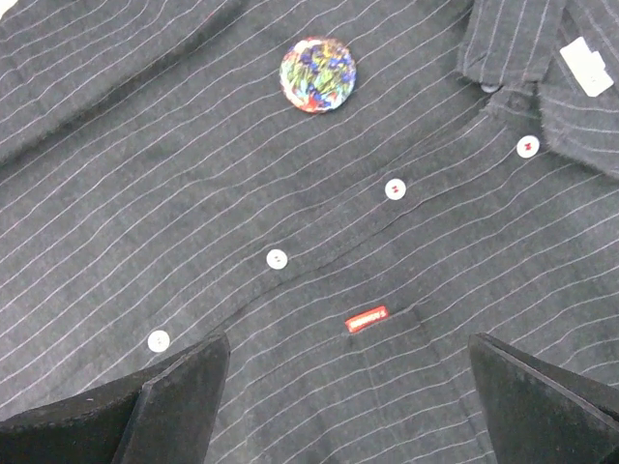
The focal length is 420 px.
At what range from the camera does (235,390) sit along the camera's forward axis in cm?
24.4

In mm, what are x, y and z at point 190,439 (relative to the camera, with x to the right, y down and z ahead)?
(-31, 54, 113)

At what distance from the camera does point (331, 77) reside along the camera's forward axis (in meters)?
0.243

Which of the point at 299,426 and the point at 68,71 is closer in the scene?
the point at 299,426

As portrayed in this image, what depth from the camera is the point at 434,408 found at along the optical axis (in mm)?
226

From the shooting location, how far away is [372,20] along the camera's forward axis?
243mm

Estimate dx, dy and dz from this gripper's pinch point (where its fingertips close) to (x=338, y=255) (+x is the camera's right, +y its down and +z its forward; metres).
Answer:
(0.003, -0.024, 0.094)

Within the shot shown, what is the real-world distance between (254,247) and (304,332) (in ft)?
0.183

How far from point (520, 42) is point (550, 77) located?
0.096ft

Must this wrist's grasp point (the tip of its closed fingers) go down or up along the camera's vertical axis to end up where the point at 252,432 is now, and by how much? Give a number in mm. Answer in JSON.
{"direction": "down", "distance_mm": 73}

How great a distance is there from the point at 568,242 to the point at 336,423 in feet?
0.548

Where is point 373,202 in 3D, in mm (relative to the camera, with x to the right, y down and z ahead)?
(37, -17, 239)

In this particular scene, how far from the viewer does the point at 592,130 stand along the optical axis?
206 mm

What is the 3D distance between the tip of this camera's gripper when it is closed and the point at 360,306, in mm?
89

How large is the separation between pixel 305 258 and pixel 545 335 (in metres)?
0.142

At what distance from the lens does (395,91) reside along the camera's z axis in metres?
0.241

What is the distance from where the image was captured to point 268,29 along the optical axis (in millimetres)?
251

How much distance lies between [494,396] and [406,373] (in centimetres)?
11.9

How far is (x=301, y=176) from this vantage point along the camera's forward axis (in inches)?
9.69

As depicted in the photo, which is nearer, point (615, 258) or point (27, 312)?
point (615, 258)

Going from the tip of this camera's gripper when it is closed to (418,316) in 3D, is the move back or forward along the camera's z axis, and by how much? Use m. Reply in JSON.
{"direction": "forward", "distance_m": 0.079}

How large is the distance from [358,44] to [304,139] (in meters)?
0.064

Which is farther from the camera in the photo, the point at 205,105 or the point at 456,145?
the point at 205,105

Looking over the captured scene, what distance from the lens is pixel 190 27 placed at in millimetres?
254

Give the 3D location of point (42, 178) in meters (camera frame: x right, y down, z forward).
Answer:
(-0.158, -0.032, 0.266)
